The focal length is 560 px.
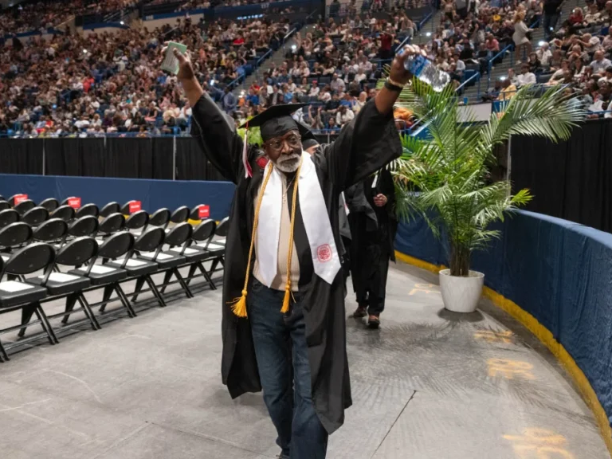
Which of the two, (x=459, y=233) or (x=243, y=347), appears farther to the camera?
(x=459, y=233)

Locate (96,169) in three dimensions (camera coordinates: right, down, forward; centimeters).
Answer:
(-564, -162, 1483)

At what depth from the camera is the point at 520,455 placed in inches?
121

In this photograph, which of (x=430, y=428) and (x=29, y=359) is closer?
(x=430, y=428)

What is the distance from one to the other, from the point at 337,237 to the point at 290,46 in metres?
19.4

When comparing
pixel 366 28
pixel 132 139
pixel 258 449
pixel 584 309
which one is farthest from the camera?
pixel 366 28

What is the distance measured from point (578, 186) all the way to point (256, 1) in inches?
873

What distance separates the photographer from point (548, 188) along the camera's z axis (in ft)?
21.4

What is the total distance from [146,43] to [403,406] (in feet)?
78.1

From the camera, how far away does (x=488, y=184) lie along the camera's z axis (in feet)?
22.3

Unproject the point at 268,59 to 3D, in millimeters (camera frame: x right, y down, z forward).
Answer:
(-1386, -6180, 20285)

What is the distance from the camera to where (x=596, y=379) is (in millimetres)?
3491

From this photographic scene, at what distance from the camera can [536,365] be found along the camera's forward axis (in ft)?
14.5

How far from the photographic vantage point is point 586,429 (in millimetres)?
3404

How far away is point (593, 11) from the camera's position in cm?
1174

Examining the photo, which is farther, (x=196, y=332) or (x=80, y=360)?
(x=196, y=332)

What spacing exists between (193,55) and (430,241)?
15.5m

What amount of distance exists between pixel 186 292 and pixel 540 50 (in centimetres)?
898

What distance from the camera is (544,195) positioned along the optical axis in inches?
260

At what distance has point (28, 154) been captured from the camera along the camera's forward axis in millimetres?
16088

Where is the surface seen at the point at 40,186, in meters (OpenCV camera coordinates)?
(-7.43, -1.19, 15.29)

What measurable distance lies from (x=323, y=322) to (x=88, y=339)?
3.33m

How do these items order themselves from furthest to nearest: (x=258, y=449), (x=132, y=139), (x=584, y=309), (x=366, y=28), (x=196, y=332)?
(x=366, y=28) > (x=132, y=139) > (x=196, y=332) > (x=584, y=309) > (x=258, y=449)
